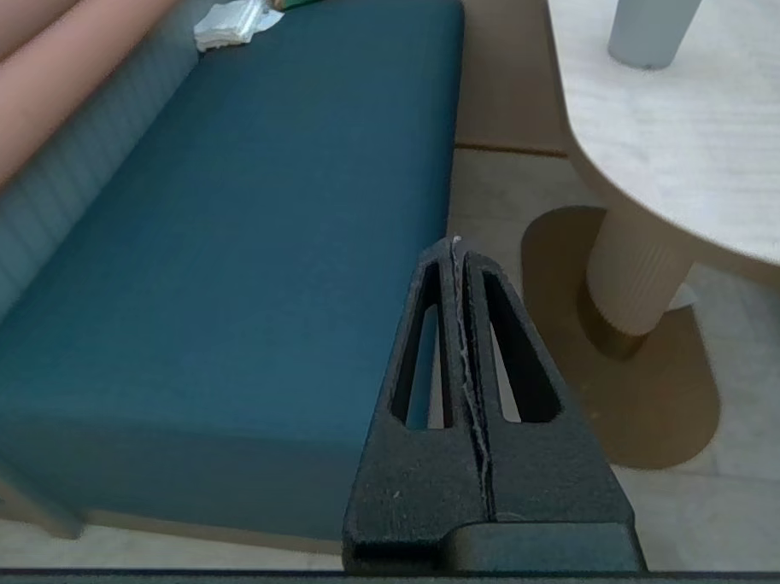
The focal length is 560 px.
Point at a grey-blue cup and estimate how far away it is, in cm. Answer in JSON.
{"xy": [654, 40], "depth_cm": 45.6}
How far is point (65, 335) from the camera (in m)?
0.568
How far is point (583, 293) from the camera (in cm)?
119.6
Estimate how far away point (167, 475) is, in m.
0.600
